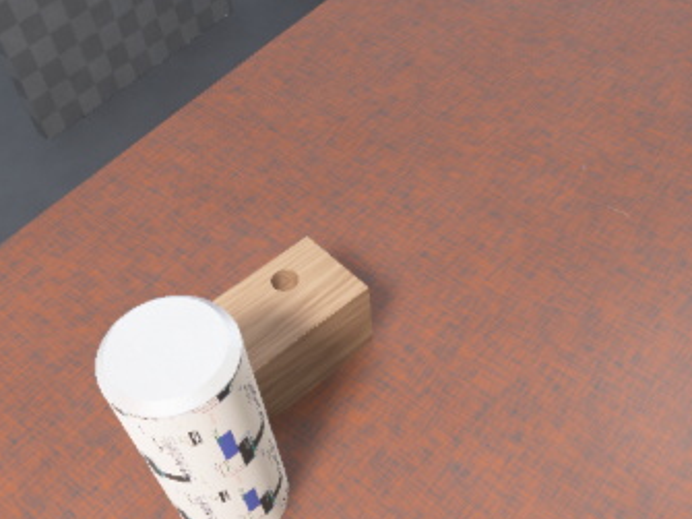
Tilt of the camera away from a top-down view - 41°
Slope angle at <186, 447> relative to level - 90°
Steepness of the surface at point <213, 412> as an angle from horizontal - 90°
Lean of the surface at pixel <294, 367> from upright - 0°
